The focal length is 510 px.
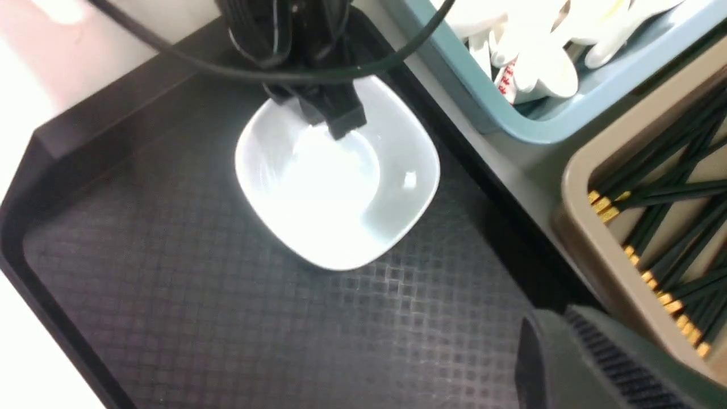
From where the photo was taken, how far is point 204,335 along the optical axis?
0.329 metres

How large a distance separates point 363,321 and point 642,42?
257mm

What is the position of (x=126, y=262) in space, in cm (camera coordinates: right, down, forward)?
(-15.2, 3.4, 33.3)

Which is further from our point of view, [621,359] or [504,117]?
[504,117]

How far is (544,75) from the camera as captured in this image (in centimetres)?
33.9

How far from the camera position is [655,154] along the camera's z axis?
0.372 metres

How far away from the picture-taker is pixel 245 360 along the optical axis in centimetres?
32.9

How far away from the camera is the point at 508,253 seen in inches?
14.19

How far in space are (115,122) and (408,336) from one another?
0.242 m

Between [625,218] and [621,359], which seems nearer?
[621,359]

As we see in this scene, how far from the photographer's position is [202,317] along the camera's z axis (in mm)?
331

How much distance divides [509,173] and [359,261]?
4.91 inches

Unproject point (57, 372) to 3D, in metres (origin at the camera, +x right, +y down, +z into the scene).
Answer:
(-0.188, 0.101, 0.318)

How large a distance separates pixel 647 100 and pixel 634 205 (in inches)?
3.68

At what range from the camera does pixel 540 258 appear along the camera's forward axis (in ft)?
1.185

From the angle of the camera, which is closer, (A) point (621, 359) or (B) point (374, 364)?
(A) point (621, 359)

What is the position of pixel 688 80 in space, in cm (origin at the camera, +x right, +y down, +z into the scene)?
(19.3, -7.7, 30.7)

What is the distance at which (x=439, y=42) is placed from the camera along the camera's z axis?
316 millimetres

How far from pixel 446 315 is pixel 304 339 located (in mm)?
96

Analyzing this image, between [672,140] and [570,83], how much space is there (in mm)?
104

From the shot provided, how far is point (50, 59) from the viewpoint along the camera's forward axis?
0.350 metres
